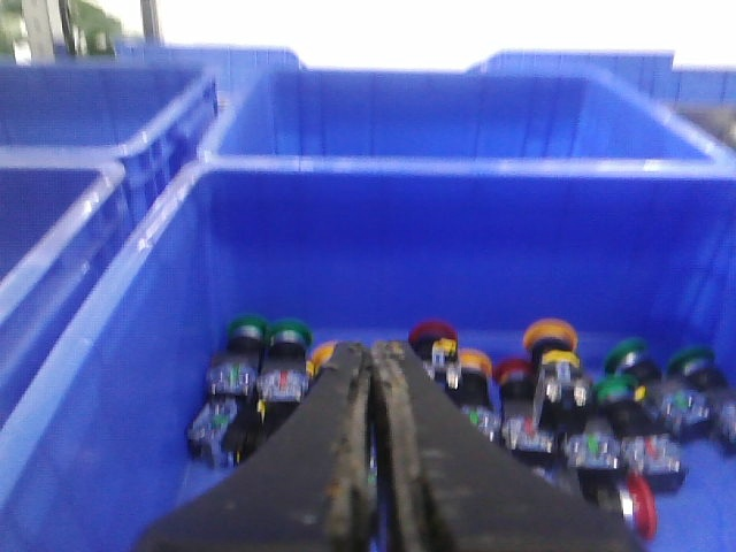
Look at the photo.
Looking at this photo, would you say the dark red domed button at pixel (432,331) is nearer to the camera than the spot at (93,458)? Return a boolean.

false

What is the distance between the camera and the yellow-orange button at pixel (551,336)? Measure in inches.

around 16.3 in

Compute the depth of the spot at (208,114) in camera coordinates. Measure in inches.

around 23.9 in

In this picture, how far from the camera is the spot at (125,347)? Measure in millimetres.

around 278 mm

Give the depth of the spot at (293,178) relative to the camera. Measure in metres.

around 0.414 m

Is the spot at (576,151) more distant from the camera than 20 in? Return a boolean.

true

